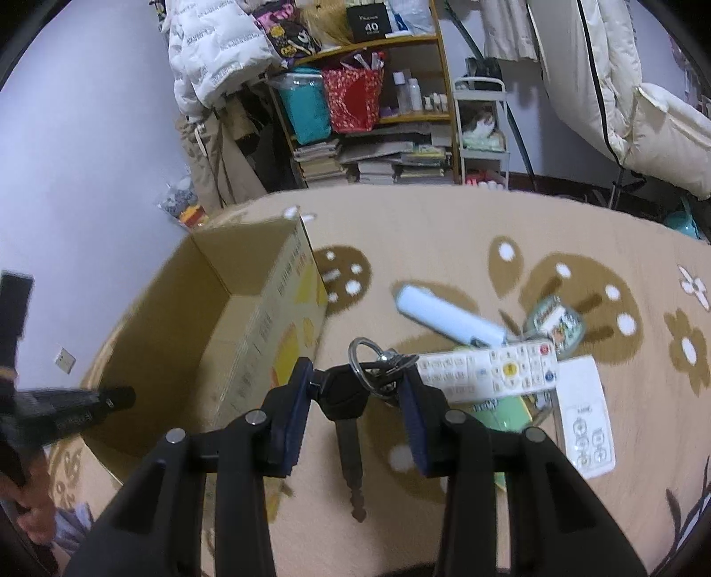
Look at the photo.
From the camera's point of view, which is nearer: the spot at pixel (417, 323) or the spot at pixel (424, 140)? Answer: The spot at pixel (417, 323)
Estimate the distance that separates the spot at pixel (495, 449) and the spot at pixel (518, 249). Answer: Roughly 0.294 meters
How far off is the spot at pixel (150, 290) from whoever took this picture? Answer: Roughly 0.211 meters
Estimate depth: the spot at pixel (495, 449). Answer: Roughly 0.064 meters
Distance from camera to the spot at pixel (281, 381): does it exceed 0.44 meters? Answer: No
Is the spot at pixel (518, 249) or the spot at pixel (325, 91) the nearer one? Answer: The spot at pixel (518, 249)
